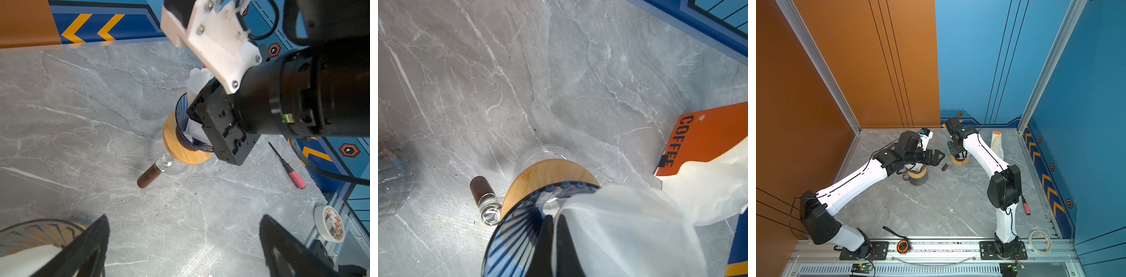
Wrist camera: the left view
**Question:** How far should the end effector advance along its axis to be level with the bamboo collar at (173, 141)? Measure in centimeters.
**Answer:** around 16.4 cm

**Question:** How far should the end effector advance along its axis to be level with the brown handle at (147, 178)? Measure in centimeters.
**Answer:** around 15.5 cm

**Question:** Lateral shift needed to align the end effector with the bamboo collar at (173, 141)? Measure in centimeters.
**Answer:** 1.8 cm to the left

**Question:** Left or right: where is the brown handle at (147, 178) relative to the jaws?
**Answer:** left

